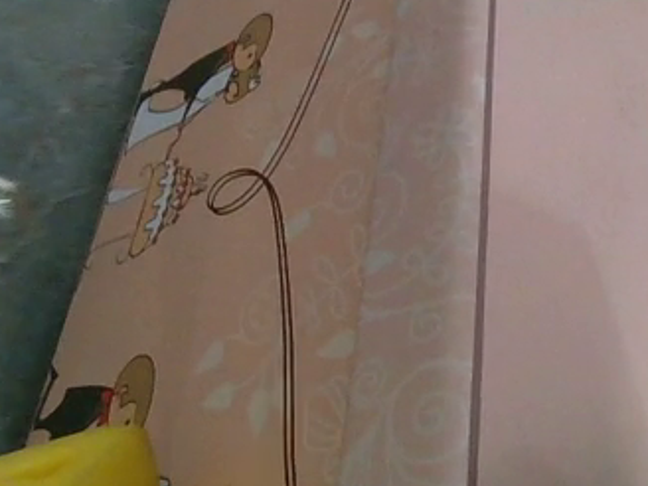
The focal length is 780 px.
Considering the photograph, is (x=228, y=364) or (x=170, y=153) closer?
(x=228, y=364)

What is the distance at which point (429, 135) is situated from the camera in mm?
90

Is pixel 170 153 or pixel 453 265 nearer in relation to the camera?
pixel 453 265

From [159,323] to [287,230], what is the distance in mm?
26

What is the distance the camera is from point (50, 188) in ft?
0.506

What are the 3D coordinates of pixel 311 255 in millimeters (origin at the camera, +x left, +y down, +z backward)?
(1, 2, -100)

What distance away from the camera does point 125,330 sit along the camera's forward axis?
0.404 feet

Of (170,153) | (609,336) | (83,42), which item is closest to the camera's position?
(609,336)

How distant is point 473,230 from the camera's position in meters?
0.082

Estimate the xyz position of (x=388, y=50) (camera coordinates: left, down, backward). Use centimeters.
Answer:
(-0.9, -2.7, -10.7)

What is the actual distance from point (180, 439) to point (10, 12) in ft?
0.317

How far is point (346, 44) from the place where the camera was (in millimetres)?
116

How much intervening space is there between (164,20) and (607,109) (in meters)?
0.107

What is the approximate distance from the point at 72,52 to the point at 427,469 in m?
0.125

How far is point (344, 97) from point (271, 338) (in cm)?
3.5

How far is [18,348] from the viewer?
0.144m

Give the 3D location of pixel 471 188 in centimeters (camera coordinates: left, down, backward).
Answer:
(-1.6, -0.6, -8.4)

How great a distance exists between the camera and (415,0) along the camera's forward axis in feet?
0.336

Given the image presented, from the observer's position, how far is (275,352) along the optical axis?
97 millimetres

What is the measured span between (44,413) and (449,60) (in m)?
0.085

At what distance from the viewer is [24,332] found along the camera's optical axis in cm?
14.6

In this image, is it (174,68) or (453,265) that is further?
(174,68)

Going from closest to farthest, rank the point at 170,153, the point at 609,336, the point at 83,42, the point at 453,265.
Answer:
the point at 453,265, the point at 609,336, the point at 170,153, the point at 83,42
